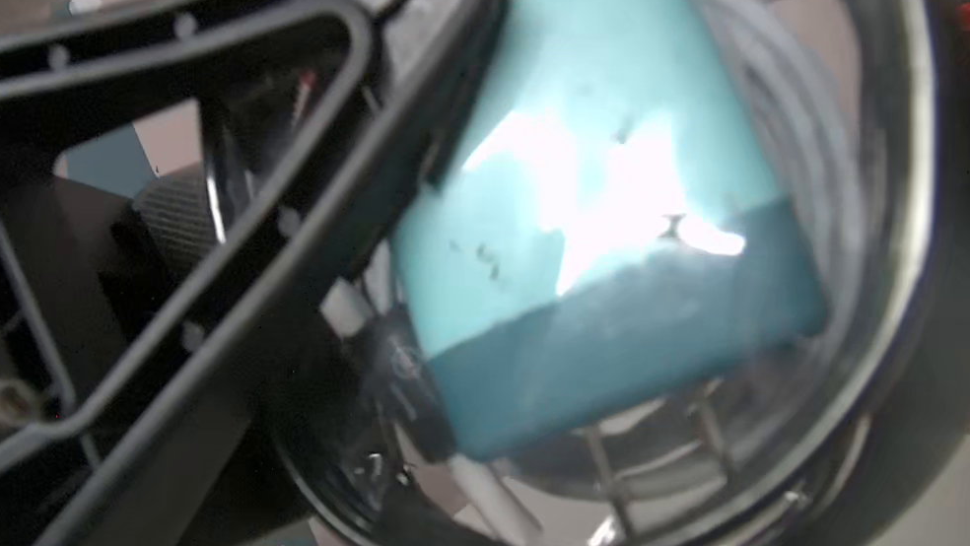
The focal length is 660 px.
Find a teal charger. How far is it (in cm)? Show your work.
Pixel: (599, 251)
Edges: (506, 19), (653, 398)
Size in pixels = √((653 − 506)² + (398 − 19)²) = 407 px
Actual size ≈ 4.1 cm
Depth = focal length × actual size / size in pixels = 660 × 4.1 / 407 = 6.6 cm
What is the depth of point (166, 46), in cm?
7.5
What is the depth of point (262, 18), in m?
0.073
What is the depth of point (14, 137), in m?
0.082
